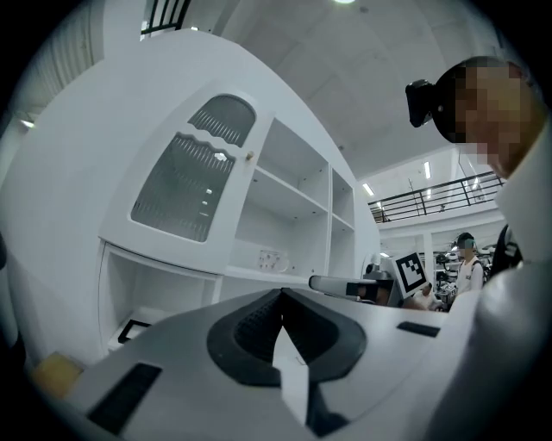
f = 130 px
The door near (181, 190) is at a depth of 25.7 cm.
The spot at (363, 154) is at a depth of 365.2 cm.
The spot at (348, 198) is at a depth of 83.1 cm.
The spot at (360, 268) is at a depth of 123.1 cm.
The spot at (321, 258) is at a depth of 54.0 cm.
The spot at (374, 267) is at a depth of 20.3 cm.
